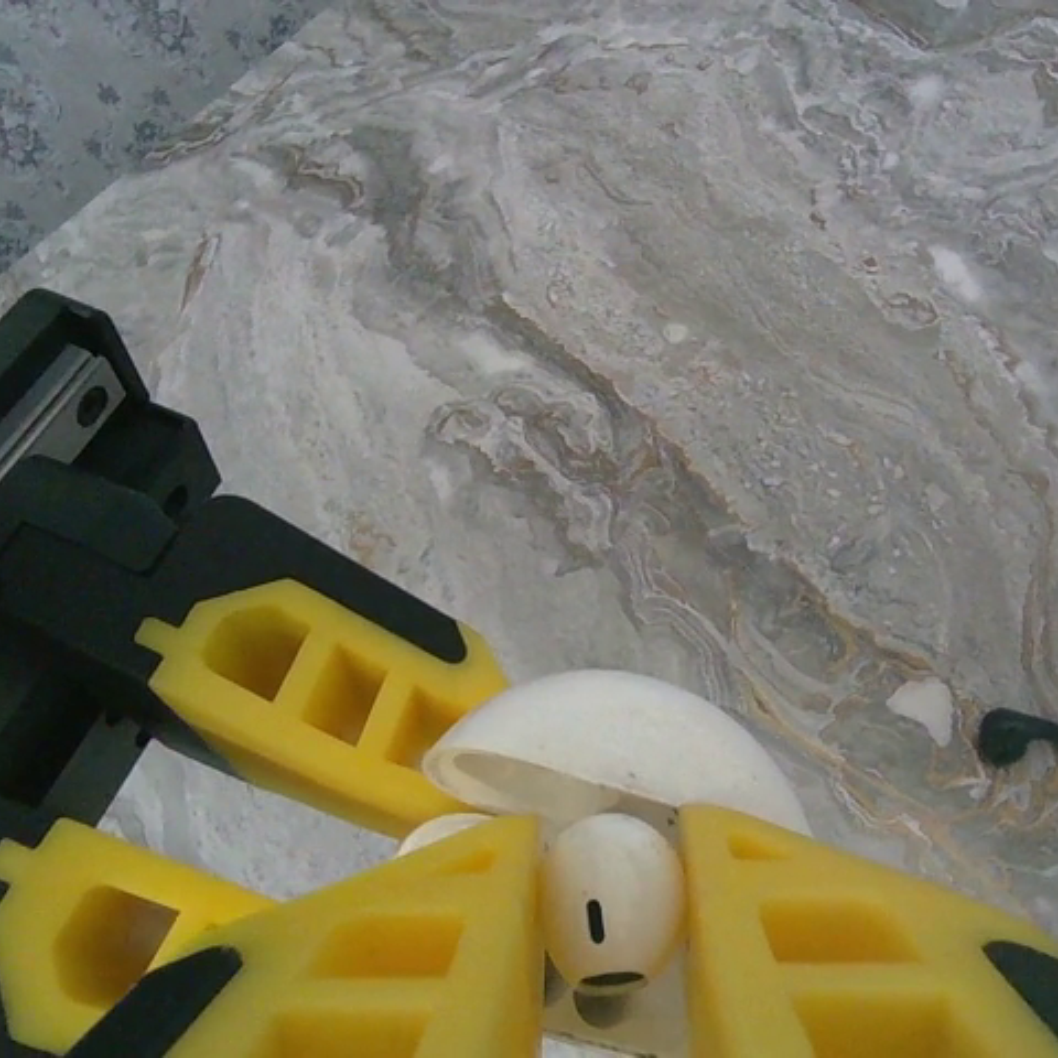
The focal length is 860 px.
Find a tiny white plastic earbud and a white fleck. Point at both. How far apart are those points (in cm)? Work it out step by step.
Tiny white plastic earbud: at (611, 876), depth ≈ 8.3 cm
White fleck: at (924, 699), depth ≈ 27.4 cm
Offset in the image plane ≈ 10.4 cm
Depth offset = 27.4 − 8.3 = 19.1 cm
Distance = √(offset in the image plane² + depth offset²) = √(10.4² + 19.1²) = 21.7 cm
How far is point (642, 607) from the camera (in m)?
0.31
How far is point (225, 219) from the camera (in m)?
0.46
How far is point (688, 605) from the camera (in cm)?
30.5
